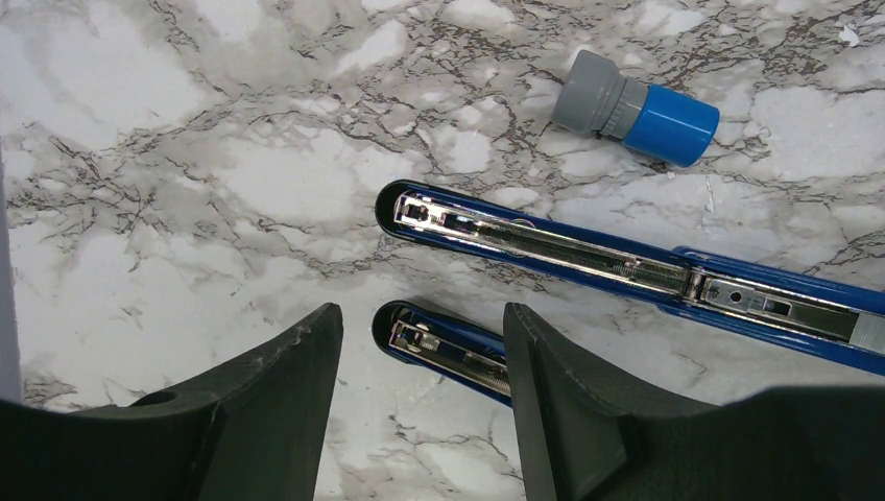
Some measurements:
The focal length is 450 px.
**Question:** how far do the fingers have to go forward to get to the small blue-capped grey cylinder at (662,122)
A) 3.1 inches
B) 0.7 inches
C) 1.9 inches
D) 1.2 inches
**Answer:** A

**Question:** Is the small blue-capped grey cylinder at (662,122) on the gripper's right or left side?
A) left
B) right
**Answer:** B

